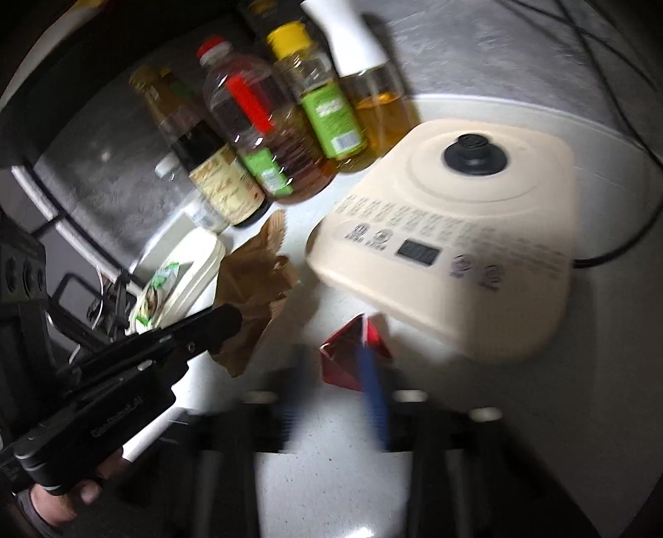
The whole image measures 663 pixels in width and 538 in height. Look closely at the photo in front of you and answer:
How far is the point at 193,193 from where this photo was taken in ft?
0.962

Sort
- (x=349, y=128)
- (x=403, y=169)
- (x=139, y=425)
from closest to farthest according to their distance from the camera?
(x=139, y=425)
(x=403, y=169)
(x=349, y=128)

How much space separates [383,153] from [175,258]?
310mm

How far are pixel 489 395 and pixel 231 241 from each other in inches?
12.02

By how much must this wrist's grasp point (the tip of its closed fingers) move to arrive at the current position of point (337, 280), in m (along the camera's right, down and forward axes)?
(0.003, -0.038, 0.026)

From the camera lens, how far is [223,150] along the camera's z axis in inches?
9.30

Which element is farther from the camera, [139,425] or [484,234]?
[484,234]

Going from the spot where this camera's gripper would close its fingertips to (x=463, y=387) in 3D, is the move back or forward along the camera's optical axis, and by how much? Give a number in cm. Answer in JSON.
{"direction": "back", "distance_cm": 2.0}

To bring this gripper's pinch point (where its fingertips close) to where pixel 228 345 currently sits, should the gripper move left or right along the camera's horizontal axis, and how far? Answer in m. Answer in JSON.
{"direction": "left", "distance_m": 0.063}

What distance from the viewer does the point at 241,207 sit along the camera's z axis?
0.280 m

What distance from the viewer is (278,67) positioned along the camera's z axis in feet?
0.595

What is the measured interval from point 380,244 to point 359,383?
82mm

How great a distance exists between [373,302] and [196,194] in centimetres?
28.5

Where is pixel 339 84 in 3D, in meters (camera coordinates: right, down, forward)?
(0.008, -0.206, 0.204)

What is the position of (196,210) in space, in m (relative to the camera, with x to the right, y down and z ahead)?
(-0.183, -0.099, 0.299)

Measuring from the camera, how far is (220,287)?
0.149m

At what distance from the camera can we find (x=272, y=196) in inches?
11.08

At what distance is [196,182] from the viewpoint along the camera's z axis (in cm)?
24.5

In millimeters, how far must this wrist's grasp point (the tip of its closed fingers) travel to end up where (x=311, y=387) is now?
35

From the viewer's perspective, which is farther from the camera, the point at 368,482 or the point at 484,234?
the point at 484,234

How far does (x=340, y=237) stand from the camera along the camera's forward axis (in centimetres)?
17.1

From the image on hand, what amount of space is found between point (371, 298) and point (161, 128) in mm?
287

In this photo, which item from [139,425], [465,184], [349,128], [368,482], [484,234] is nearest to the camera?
[139,425]

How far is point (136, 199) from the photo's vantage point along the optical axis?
0.279m

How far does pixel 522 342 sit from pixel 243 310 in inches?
5.97

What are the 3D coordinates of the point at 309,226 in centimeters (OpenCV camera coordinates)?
(-2.2, -5.6, 24.5)

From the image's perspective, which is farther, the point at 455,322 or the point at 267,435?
the point at 455,322
